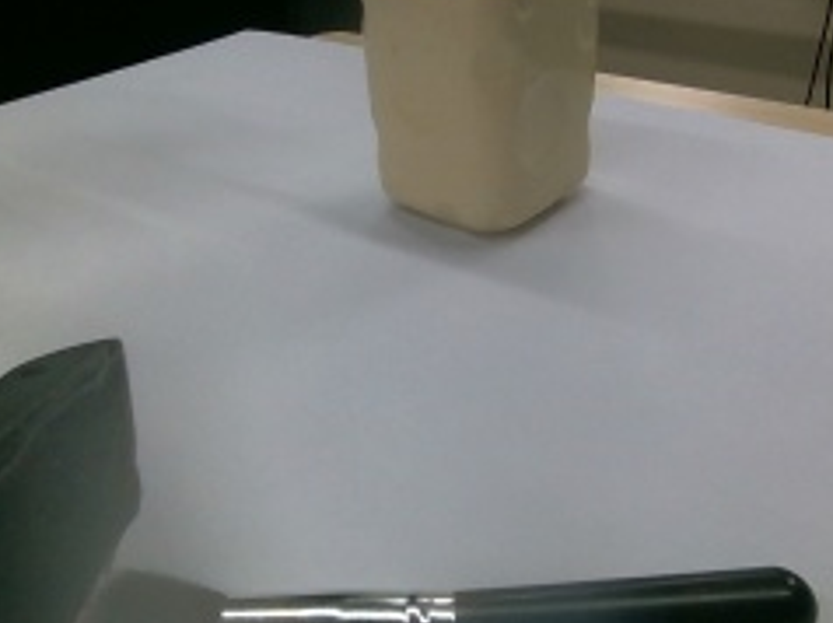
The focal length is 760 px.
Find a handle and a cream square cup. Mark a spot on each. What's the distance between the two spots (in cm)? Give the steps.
Handle: at (631, 621), depth ≈ 16.3 cm
Cream square cup: at (481, 5), depth ≈ 27.6 cm
Gap across the image ≈ 18.0 cm
Depth gap = 27.6 - 16.3 = 11.3 cm
Distance = √(gap across the image² + depth gap²) = √(18.0² + 11.3²) = 21.3 cm
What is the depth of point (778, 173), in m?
0.372
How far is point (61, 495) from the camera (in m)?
0.073
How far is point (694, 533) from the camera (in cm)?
19.7
